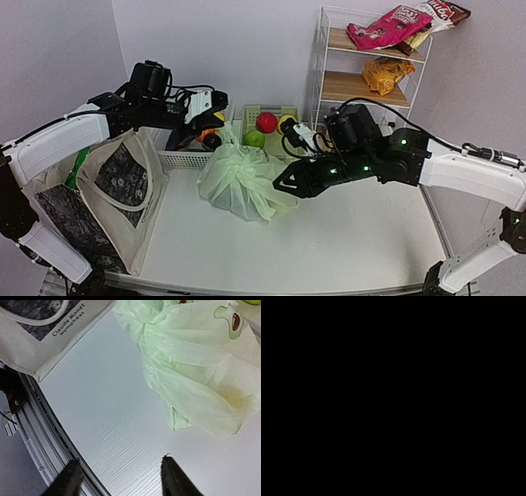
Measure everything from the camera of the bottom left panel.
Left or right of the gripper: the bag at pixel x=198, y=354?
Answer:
right
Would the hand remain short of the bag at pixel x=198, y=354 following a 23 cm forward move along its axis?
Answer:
No.
